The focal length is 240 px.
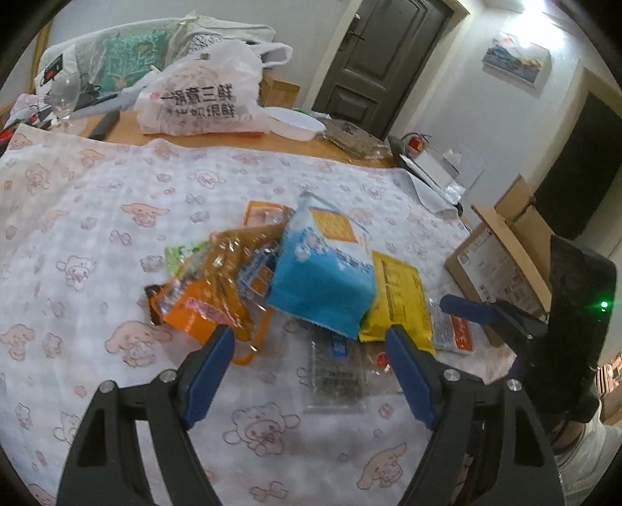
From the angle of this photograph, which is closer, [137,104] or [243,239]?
[243,239]

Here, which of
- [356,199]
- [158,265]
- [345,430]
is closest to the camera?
[345,430]

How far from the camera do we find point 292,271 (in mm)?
143

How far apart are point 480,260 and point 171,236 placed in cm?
36.8

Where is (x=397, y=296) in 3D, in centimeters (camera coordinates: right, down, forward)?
(7.6, 2.9, 19.7)

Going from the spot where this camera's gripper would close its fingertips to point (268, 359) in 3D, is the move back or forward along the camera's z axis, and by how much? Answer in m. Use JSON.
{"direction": "forward", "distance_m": 0.022}

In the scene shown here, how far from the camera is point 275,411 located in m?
0.129

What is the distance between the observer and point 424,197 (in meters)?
0.460

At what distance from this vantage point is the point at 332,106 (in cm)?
176.3

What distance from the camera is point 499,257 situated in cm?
23.9

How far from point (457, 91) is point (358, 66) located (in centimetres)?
91.7

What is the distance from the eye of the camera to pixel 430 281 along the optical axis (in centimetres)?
28.4

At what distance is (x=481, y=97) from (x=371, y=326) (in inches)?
86.89

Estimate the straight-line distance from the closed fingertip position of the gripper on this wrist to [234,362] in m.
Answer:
0.051

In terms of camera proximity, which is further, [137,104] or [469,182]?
[469,182]

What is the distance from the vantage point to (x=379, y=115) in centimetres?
192.3

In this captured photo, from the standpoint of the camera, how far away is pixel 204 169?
0.879 feet

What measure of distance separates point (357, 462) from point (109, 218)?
0.292 metres

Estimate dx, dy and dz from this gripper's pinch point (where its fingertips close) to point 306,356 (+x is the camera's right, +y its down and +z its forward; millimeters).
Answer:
(-2, 32, 33)

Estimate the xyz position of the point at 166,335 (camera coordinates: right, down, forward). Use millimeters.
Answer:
(-95, 48, 132)

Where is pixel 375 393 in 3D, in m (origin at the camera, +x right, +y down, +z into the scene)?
(0.050, 0.100, 0.159)

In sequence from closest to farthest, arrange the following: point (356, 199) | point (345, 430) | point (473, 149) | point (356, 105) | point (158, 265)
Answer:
point (345, 430)
point (158, 265)
point (356, 199)
point (473, 149)
point (356, 105)

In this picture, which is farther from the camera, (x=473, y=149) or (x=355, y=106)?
(x=355, y=106)

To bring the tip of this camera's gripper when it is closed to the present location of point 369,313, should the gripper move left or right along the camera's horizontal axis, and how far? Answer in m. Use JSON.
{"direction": "right", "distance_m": 0.046}

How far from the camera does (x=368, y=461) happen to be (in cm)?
11.9

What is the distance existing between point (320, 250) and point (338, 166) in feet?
1.001

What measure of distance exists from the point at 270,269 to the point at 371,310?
0.083 meters
